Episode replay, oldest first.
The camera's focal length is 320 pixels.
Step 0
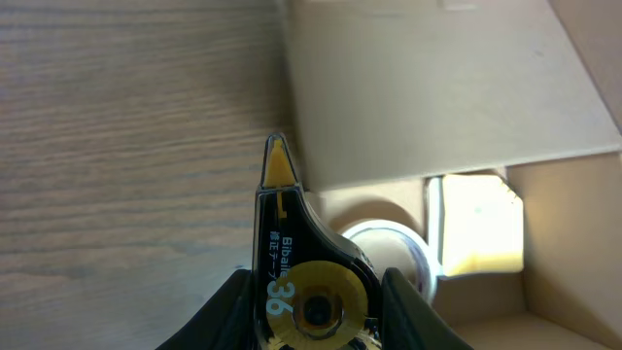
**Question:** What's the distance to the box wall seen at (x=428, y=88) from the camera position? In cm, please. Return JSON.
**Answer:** {"answer_cm": 18.9}

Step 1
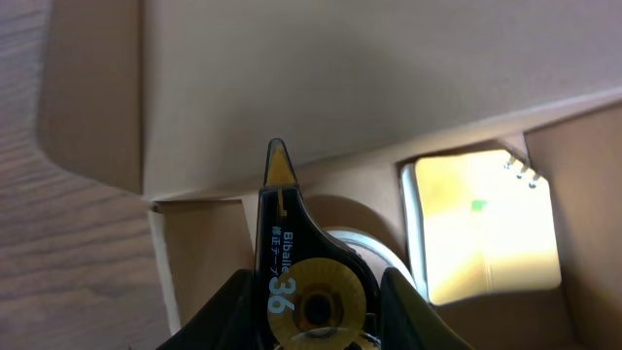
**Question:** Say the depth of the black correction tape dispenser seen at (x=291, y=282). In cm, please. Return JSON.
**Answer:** {"answer_cm": 8.1}

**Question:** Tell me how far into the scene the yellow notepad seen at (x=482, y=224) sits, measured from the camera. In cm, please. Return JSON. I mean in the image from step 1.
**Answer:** {"answer_cm": 17.7}

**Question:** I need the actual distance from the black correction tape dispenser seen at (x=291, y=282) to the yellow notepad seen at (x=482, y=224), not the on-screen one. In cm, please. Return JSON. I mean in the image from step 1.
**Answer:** {"answer_cm": 13.9}

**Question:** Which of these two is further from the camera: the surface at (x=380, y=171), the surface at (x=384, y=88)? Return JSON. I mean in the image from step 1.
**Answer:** {"answer": "surface at (x=380, y=171)"}

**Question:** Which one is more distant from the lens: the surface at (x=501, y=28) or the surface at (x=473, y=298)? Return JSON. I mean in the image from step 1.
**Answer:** {"answer": "surface at (x=473, y=298)"}

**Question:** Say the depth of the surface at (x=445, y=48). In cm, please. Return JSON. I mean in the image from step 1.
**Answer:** {"answer_cm": 11.1}

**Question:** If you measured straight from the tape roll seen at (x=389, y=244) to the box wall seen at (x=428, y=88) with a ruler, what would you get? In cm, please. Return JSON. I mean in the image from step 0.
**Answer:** {"answer_cm": 12.8}

